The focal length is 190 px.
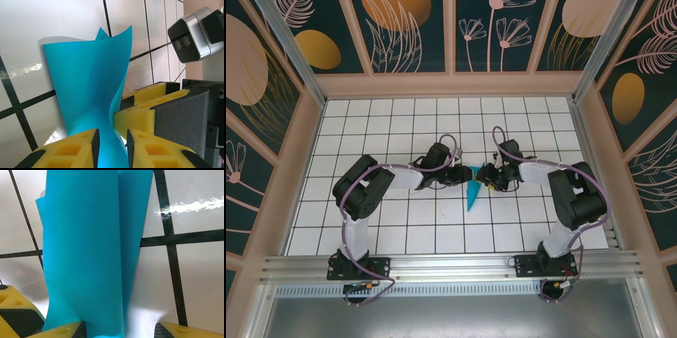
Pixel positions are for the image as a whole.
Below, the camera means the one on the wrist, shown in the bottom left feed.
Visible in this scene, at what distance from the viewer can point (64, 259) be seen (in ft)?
0.231

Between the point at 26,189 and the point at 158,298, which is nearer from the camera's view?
the point at 158,298

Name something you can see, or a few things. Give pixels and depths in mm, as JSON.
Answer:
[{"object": "paper", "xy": [86, 241], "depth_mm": 67}]

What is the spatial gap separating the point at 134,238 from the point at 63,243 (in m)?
0.029

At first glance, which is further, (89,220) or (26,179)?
(26,179)

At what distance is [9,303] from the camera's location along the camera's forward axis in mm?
107

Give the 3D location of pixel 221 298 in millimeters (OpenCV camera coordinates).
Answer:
(40, 16, 65)

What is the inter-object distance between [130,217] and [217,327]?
5.6 centimetres

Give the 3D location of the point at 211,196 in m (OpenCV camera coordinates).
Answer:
(0.032, -0.018, 0.058)

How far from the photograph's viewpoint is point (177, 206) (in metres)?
0.065

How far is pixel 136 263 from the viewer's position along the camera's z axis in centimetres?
8.3

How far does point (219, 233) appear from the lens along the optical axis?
6.0 centimetres

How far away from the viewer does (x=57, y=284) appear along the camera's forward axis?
3.02 inches

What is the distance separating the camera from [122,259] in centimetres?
8.5

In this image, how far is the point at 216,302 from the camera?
0.067m

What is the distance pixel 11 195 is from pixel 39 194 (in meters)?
0.034

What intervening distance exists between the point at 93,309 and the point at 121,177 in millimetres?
56
